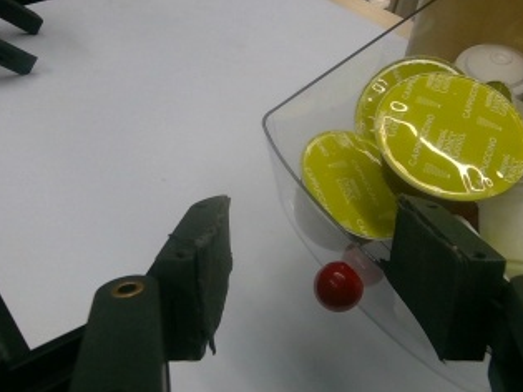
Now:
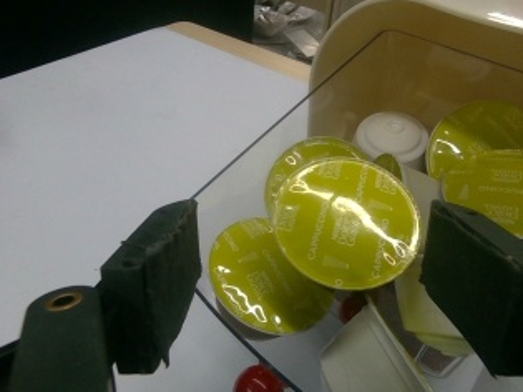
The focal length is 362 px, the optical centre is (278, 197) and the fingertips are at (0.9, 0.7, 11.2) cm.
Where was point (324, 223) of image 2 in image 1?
[428, 133]
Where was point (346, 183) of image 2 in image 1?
[454, 98]
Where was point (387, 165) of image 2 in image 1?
[498, 88]
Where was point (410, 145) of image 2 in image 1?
[518, 78]
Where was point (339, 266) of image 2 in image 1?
[440, 175]
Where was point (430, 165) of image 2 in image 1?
out of view
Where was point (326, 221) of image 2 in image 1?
[430, 132]
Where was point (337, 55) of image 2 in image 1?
out of view
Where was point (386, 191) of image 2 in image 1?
[496, 112]
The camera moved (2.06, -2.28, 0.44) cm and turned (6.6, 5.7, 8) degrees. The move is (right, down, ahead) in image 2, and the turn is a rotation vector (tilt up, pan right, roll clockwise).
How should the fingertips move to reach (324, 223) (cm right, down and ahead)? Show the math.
In image 1: (428, 133)
Lens distortion: small
Corrected for the turn = (428, 133) rotated by (-6.6, -5.7, -8) degrees = (379, 160)
Shift in y = 160 − 223 = -63 px
Pixels from centre = 160 − 197 = -37 px
Depth = (focal length × move down − pixels from centre × move ahead) ÷ shift = (362 × (-2.28) − (-37) × 0.44) ÷ (-63) = (-825.36 − (-16.28)) ÷ (-63) = -809.08 ÷ (-63) = 12.8 cm
Right of the camera = (x − centre x) × depth ÷ focal length = (324 − 278) × 12.8 ÷ 362 = 1.6 cm
Down from the camera = (y − centre y) × depth ÷ focal length = (223 − 197) × 12.8 ÷ 362 = 0.9 cm
Offset = (right, down, depth) − fingertips = (1.6, 0.9, 12.8) − (0.9, 0.7, 11.2) = (0.7, 0.2, 1.6) cm
Would the fingertips close on that exact spot? maybe
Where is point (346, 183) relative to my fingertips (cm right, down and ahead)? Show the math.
In image 1: (454, 98)
Lens distortion: small
Corrected for the turn = (454, 98) rotated by (-6.6, -5.7, -8) degrees = (396, 125)
Shift in y = 125 − 183 = -58 px
Pixels from centre = 125 − 197 = -72 px
Depth = (focal length × move down − pixels from centre × move ahead) ÷ shift = (362 × (-2.28) − (-72) × 0.44) ÷ (-58) = (-825.36 − (-31.68)) ÷ (-58) = -793.68 ÷ (-58) = 13.7 cm
Right of the camera = (x − centre x) × depth ÷ focal length = (346 − 278) × 13.7 ÷ 362 = 2.6 cm
Down from the camera = (y − centre y) × depth ÷ focal length = (183 − 197) × 13.7 ÷ 362 = -0.5 cm
Offset = (right, down, depth) − fingertips = (2.6, -0.5, 13.7) − (0.9, 0.7, 11.2) = (1.7, -1.2, 2.5) cm
Would the fingertips close on that exact spot? no
